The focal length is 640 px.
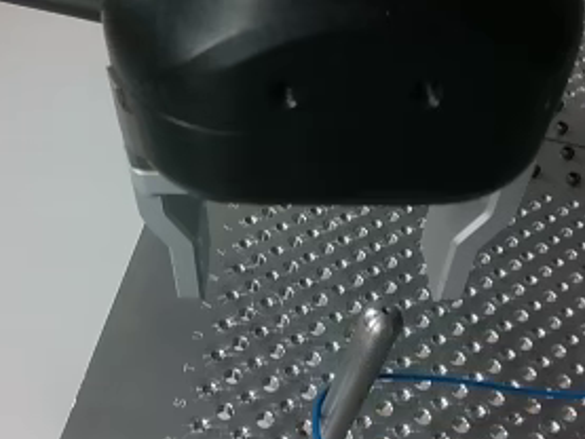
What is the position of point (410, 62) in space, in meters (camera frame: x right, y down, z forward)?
(0.014, -0.018, 0.075)

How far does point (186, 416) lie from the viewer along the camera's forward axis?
307 mm

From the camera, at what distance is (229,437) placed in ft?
0.997

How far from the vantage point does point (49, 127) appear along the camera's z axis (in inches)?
18.57

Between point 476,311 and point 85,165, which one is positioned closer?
point 476,311

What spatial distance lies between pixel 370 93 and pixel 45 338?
11.99 inches

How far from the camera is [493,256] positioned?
416 millimetres

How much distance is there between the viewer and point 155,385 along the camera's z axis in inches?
12.43

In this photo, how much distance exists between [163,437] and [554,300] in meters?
0.249

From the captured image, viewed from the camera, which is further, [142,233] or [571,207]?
[571,207]

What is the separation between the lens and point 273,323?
35.3 cm

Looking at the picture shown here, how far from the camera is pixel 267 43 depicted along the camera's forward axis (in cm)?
7.2

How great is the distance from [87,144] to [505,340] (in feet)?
1.030

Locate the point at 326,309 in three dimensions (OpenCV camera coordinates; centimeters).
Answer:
(1.9, 5.1, 36.5)

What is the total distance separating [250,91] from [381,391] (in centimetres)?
28.4

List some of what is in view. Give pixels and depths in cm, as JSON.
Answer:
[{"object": "post", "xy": [351, 370], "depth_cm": 18.9}]

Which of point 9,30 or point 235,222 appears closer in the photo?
point 235,222

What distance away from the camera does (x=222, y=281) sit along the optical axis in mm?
366
